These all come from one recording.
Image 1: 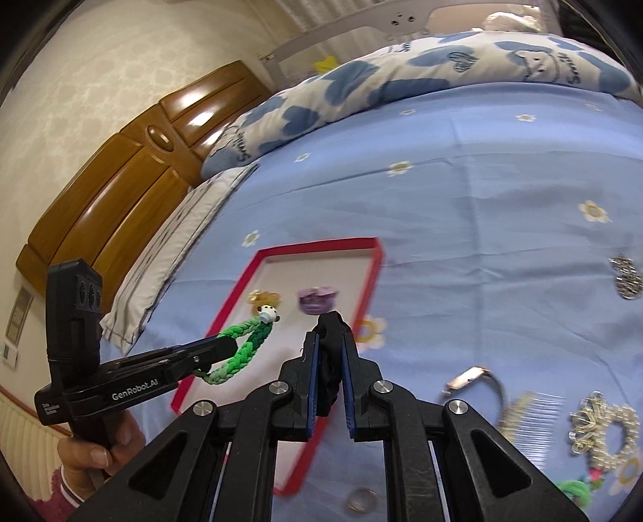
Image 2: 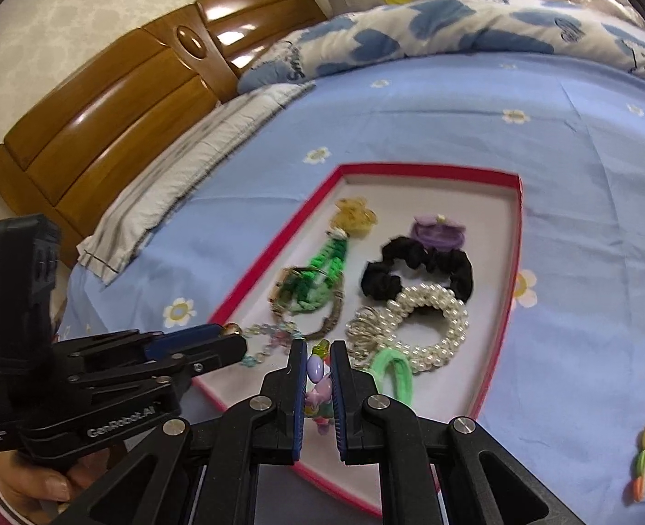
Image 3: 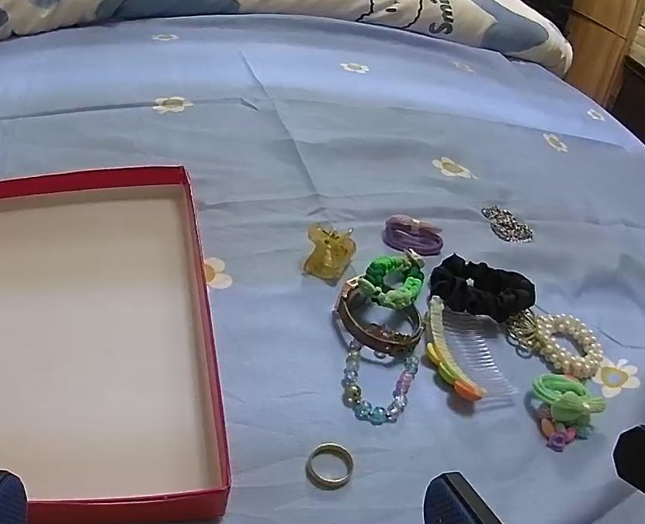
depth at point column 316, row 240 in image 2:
11.5 in.
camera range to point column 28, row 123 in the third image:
18.3 in.
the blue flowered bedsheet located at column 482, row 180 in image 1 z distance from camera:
11.1 in.
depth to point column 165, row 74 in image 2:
29.3 in.
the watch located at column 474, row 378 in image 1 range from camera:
5.9 in.
